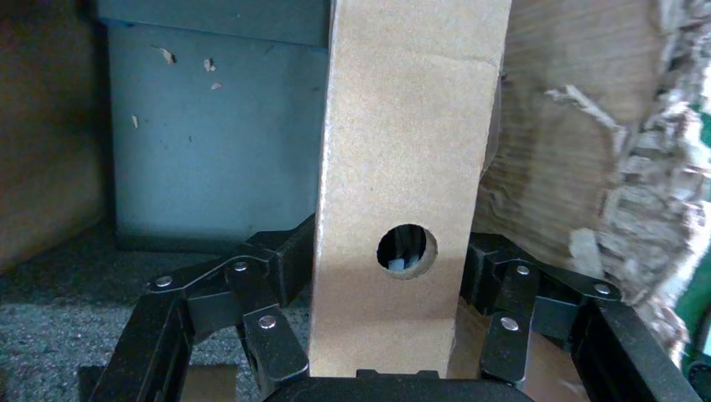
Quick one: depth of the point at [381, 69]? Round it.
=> About 11 centimetres
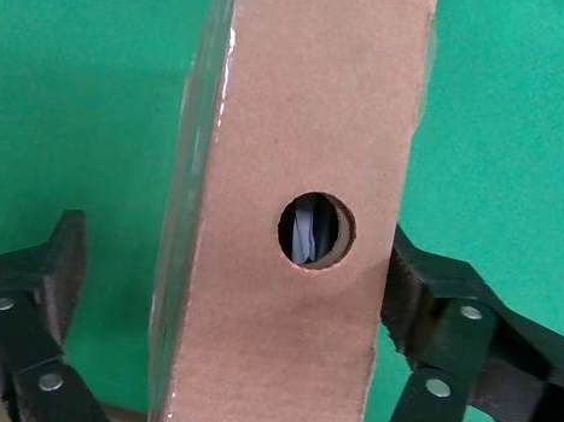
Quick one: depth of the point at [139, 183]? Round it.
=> About 33 centimetres
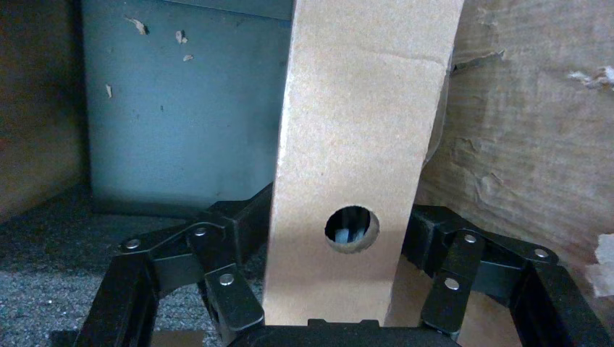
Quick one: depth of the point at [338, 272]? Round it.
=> About 12 centimetres
